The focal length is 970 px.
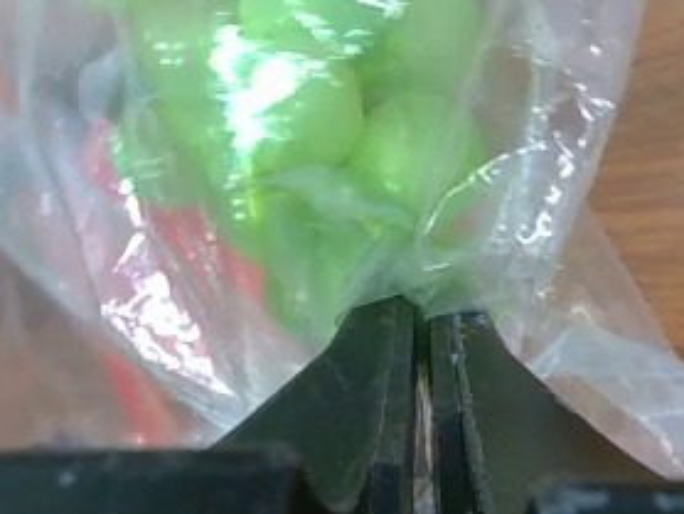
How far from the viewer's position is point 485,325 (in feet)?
0.383

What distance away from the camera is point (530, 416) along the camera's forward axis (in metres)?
0.088

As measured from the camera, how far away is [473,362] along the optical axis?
104mm

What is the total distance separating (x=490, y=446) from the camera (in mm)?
81

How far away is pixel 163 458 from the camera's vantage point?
0.036m

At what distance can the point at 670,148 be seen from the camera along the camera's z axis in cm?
24.1

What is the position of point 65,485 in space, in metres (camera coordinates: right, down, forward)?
(-0.009, 0.008, 0.035)

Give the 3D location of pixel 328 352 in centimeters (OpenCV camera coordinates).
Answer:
(-0.1, 1.0, 10.8)

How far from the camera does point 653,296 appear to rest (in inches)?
10.55

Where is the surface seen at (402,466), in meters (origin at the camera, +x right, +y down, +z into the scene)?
(0.005, 0.017, 0.081)

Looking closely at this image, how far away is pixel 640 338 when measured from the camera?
27.6cm

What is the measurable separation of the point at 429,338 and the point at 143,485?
0.082 metres

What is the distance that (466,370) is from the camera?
0.331 ft
